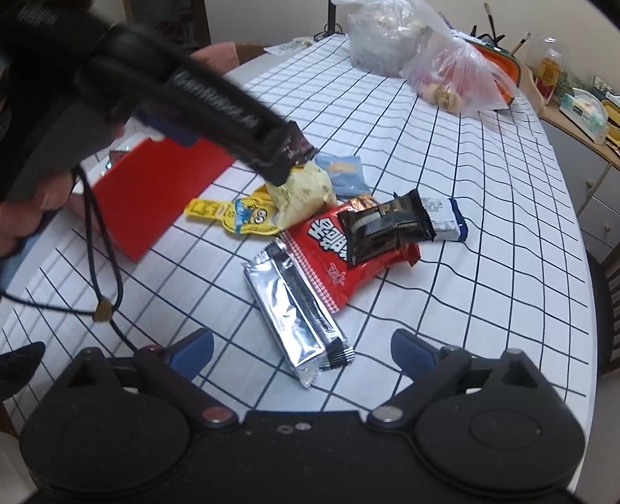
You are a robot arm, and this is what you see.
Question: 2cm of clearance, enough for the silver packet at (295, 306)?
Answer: No

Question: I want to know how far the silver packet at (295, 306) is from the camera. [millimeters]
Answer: 225

